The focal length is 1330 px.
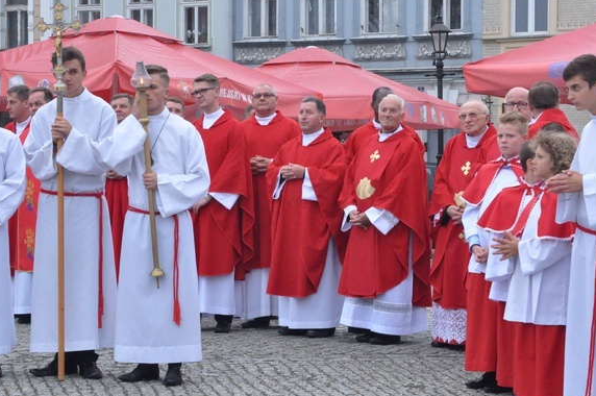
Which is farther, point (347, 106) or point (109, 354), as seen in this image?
point (347, 106)

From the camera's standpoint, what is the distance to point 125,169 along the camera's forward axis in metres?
8.32

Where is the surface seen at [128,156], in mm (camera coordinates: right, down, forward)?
(-1044, -254, 8179)

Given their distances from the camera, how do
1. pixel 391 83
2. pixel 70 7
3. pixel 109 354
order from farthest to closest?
pixel 70 7 > pixel 391 83 > pixel 109 354

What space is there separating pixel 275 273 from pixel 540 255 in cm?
444

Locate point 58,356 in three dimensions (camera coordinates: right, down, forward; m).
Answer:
(-1.51, 1.00, 8.39)

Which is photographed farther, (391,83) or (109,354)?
(391,83)

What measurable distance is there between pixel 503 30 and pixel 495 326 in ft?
70.2

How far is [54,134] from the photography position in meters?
8.23

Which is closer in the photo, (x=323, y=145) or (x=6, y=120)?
(x=323, y=145)

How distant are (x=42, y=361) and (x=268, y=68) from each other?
921cm

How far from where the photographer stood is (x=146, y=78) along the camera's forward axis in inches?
321

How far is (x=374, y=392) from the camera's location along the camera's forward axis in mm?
8071

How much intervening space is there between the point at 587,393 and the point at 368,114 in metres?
10.1

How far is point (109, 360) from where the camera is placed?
9.37 meters

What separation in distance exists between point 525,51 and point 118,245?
405 cm

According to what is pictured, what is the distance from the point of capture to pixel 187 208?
8.35 m

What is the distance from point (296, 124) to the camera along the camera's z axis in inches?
470

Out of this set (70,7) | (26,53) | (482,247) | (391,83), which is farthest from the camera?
(70,7)

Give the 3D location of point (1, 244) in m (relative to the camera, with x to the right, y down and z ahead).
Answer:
(-1.91, 0.30, 8.58)

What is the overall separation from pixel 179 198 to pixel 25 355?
6.79ft

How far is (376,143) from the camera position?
421 inches

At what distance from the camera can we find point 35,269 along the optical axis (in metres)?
8.52
